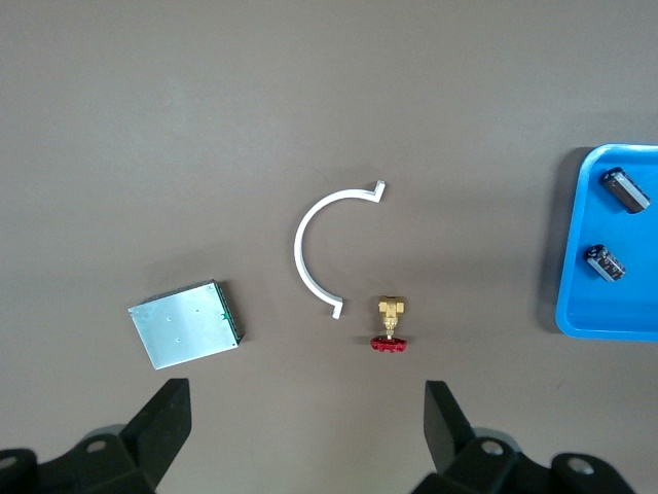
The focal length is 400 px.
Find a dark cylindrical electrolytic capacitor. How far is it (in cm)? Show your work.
Position in the image: (599, 257)
Opposite edges: (591, 248), (619, 278)
Span in the image = √((619 - 591)² + (278 - 248)²) = 41 px
True span ≈ 5.4 cm
Distance from the camera = focal length · true span / span in the image = 400 · 5.4 / 41 = 52.7 cm
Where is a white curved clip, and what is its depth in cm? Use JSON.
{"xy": [373, 196], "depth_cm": 52.2}
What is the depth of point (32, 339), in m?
0.60
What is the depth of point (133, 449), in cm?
11.3
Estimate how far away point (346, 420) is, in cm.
62.0
